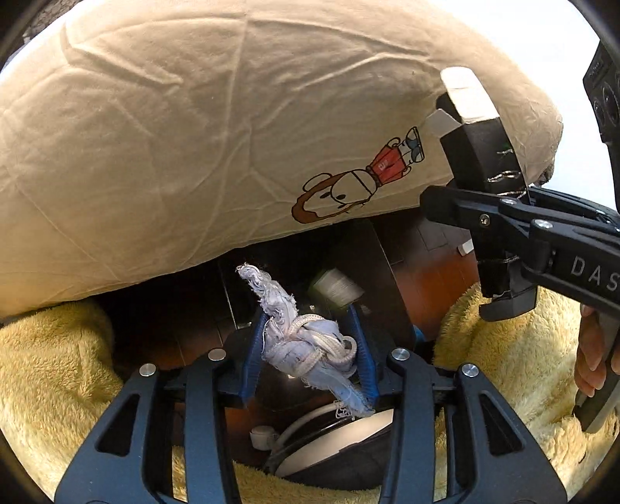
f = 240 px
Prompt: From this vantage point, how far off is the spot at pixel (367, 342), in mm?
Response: That's 87 mm.

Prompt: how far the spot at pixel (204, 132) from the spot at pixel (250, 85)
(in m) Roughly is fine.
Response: Just about 0.03 m.

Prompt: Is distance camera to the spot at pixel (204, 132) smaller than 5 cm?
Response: No.

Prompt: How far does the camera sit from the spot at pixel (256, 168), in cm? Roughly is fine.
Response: It's about 13 cm away.

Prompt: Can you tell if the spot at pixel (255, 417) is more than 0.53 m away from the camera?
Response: No.

